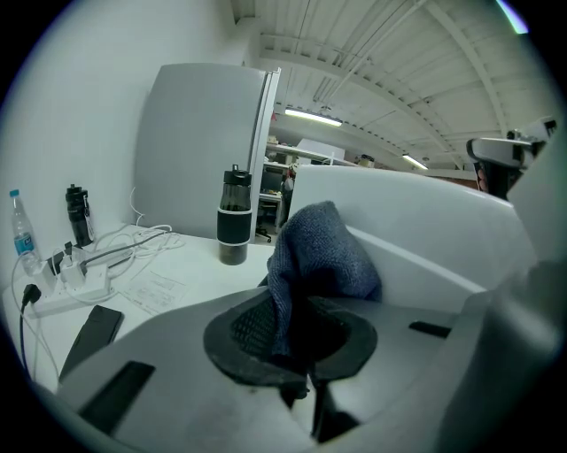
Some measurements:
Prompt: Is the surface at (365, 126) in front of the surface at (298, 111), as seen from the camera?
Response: no

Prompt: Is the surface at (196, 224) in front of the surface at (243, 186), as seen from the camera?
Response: no

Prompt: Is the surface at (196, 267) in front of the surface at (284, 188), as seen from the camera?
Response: yes

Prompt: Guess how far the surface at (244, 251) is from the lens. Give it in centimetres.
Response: 37.0

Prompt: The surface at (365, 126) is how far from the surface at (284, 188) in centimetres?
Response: 317.8

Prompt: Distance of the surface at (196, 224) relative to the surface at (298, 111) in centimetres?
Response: 278.7

